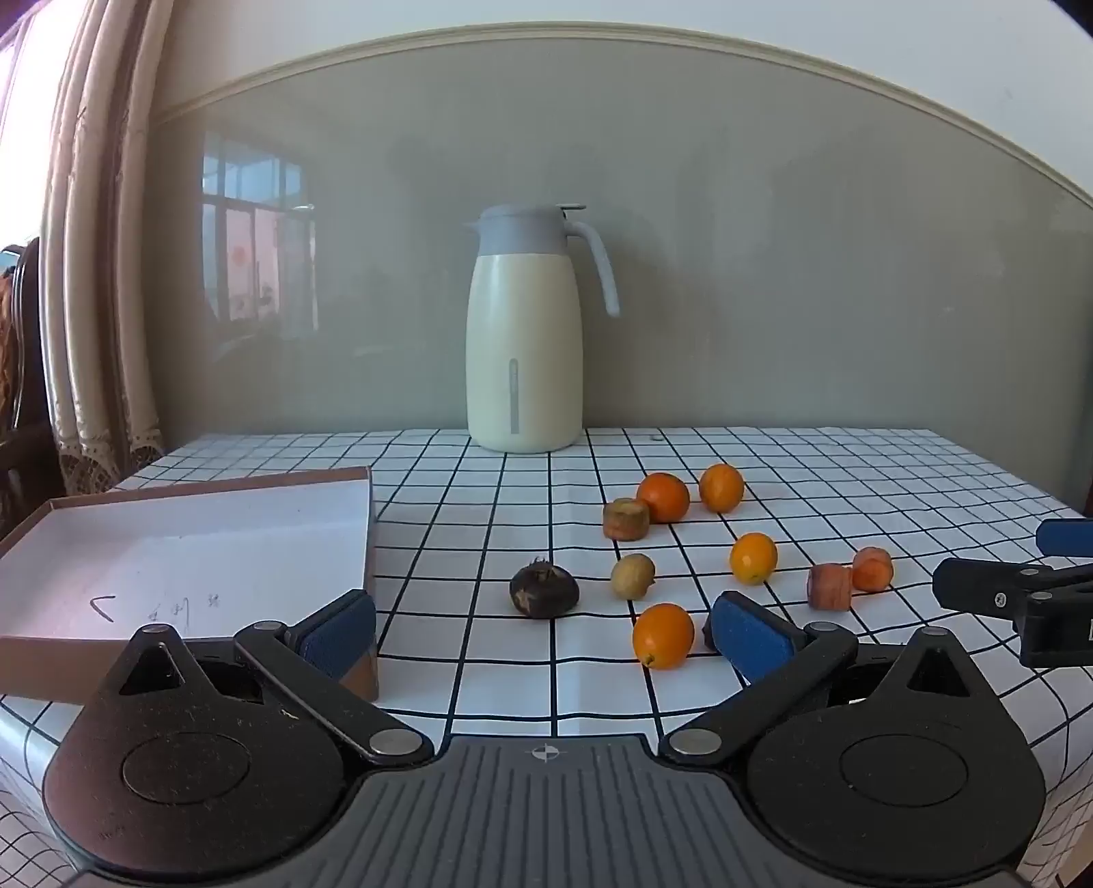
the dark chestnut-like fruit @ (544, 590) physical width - 36 millimetres
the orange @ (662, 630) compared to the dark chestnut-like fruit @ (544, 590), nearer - The orange
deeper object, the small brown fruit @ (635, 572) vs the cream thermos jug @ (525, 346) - The cream thermos jug
